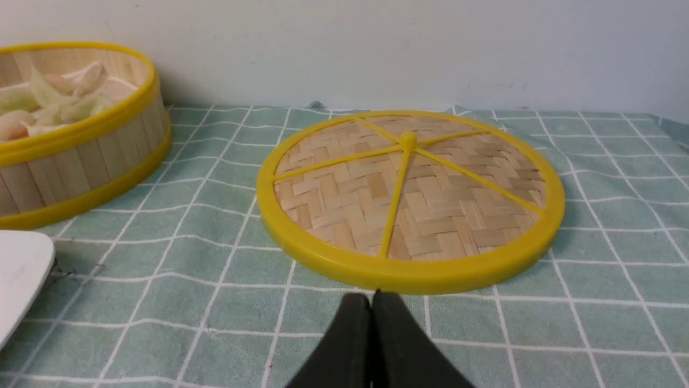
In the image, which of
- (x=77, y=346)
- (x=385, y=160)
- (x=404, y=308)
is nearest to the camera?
(x=404, y=308)

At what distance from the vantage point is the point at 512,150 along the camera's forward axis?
415mm

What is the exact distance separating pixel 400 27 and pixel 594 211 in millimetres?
242

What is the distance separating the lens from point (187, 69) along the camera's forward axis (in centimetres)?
51.4

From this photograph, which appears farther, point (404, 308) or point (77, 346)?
point (77, 346)

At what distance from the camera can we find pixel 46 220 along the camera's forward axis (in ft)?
1.205

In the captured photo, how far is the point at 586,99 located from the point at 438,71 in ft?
0.524

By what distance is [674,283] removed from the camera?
12.55 inches

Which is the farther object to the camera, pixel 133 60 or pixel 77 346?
pixel 133 60

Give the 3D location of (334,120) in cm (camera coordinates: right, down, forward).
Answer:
(-1.0, -7.4, 46.2)

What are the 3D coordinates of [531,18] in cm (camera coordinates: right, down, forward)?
(17.6, -16.9, 46.0)

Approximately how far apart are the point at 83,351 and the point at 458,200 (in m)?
0.256

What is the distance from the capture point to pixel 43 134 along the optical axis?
0.349 m

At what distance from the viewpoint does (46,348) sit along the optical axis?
27.5cm

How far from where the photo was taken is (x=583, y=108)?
0.518 m

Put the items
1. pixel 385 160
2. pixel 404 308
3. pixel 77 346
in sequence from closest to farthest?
pixel 404 308
pixel 77 346
pixel 385 160

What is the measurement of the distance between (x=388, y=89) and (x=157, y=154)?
240 millimetres

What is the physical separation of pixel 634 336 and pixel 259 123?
36.8cm

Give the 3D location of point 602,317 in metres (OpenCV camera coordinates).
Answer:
(0.156, 0.072, 0.296)

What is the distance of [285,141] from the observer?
0.436 m

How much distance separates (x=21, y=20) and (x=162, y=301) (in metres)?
0.369

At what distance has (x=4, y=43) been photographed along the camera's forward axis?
1.650ft

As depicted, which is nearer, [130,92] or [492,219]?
[492,219]
